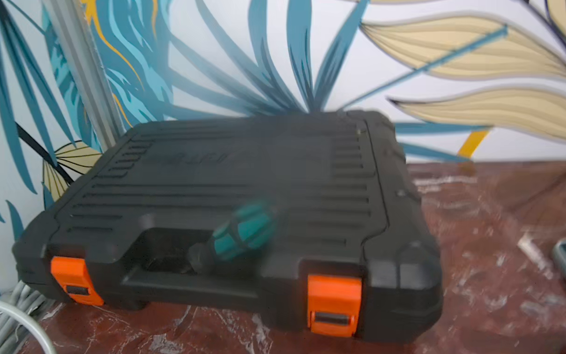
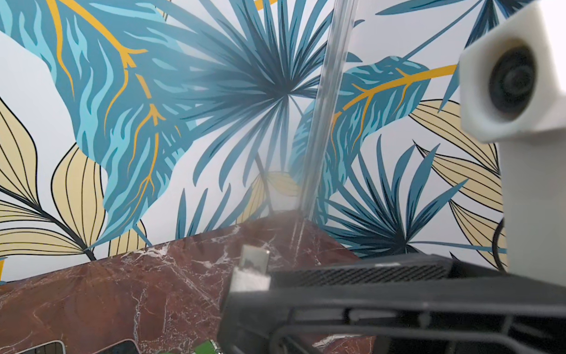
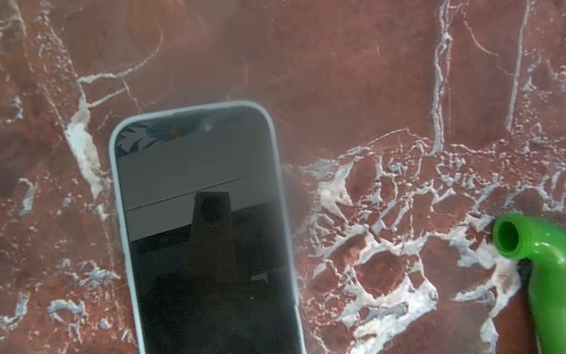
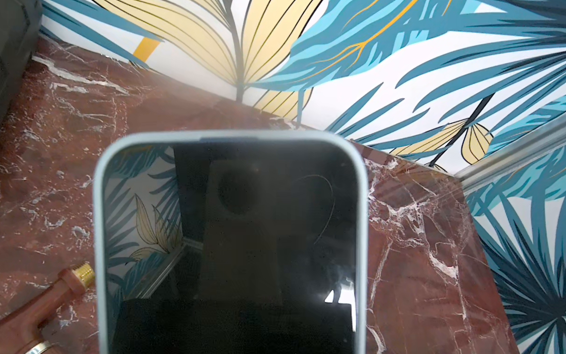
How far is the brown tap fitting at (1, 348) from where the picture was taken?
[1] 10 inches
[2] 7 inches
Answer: 2
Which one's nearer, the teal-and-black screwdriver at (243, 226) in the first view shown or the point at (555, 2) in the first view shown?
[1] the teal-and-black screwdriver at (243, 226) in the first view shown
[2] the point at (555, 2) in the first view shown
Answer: 1
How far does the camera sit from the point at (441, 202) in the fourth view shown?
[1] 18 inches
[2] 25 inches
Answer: 2
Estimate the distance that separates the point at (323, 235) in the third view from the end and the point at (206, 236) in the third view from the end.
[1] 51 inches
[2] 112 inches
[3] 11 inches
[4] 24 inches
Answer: 3
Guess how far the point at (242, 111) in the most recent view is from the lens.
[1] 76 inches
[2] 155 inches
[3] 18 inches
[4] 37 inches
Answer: 3
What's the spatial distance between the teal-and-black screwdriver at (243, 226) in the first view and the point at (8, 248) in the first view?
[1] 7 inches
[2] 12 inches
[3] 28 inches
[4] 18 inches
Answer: 2
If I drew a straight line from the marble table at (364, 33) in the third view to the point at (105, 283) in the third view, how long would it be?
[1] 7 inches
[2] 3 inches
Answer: 1
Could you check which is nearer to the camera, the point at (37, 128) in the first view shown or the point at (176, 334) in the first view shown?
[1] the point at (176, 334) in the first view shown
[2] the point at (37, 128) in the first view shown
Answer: 1
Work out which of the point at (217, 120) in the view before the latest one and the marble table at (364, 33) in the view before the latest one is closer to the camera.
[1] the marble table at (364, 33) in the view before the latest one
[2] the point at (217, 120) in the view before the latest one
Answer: 2
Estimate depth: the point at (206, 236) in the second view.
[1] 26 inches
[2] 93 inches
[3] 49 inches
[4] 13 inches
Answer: 1
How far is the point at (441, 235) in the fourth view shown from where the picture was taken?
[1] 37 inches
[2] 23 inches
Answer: 2
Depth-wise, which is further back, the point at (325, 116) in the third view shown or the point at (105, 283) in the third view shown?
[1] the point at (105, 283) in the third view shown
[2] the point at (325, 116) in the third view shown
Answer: 2
